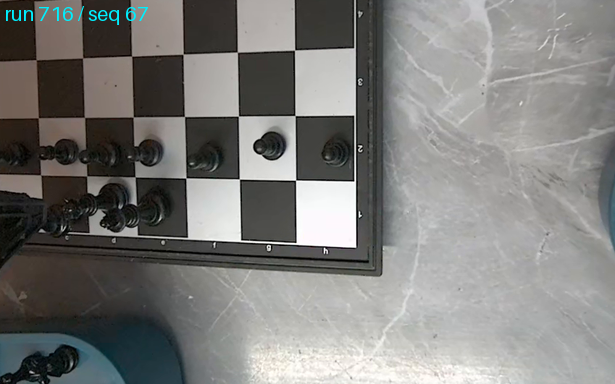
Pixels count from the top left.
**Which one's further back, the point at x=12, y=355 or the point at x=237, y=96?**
Checking the point at x=12, y=355 against the point at x=237, y=96, the farther from the camera turns out to be the point at x=12, y=355.

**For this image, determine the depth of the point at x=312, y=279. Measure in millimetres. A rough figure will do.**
From the viewpoint of this photo, the point at x=312, y=279 is 316 millimeters away.

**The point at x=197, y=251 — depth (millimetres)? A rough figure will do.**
In this image, the depth of the point at x=197, y=251 is roughly 315 millimeters.

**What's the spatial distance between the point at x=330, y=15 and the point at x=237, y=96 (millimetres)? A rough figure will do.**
Between the point at x=330, y=15 and the point at x=237, y=96, the distance is 71 millimeters.

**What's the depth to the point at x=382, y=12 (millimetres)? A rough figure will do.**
Relative to the camera, the point at x=382, y=12 sits at a depth of 266 millimeters.

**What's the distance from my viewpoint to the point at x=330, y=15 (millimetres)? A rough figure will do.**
The point at x=330, y=15 appears at a camera distance of 274 millimeters.

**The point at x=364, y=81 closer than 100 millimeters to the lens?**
no

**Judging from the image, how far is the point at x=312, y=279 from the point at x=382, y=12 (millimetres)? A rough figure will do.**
The straight-line distance between the point at x=312, y=279 and the point at x=382, y=12 is 158 millimeters.

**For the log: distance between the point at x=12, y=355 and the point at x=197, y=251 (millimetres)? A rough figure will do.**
Going straight from the point at x=12, y=355 to the point at x=197, y=251 covers 183 millimeters.

